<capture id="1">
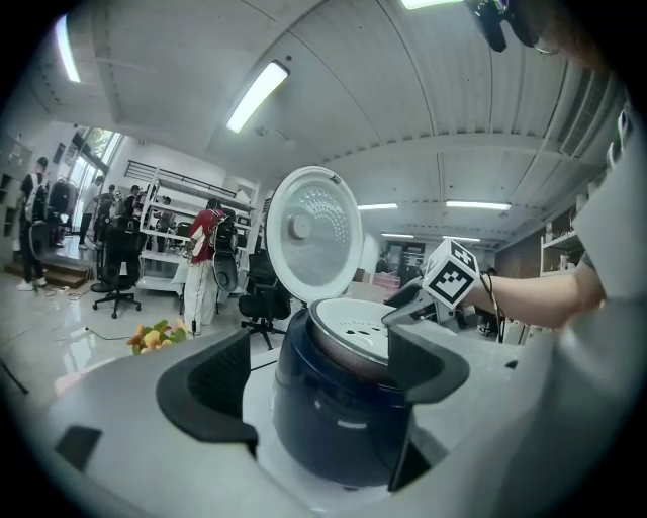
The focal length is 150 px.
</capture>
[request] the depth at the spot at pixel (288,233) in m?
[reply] 0.24 m
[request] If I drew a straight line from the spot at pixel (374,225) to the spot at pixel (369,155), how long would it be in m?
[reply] 3.13 m
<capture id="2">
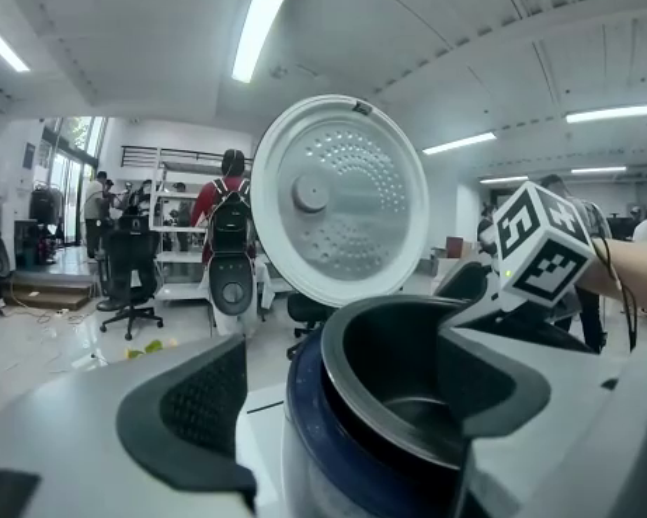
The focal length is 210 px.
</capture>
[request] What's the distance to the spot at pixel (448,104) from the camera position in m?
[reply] 2.17 m
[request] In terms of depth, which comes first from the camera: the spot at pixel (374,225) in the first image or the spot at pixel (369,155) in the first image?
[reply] The spot at pixel (369,155) in the first image
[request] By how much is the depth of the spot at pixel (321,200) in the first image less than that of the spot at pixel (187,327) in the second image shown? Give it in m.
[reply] 1.75 m
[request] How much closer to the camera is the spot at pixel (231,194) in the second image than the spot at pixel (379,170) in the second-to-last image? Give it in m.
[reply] 1.18 m
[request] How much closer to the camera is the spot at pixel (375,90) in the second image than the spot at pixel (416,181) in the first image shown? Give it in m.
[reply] 0.41 m
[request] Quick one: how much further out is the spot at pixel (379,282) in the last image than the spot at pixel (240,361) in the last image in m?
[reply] 0.20 m
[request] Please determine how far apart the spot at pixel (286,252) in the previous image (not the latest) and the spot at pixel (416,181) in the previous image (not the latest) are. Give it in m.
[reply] 3.36 m
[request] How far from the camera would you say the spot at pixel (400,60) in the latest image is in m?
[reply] 1.57 m
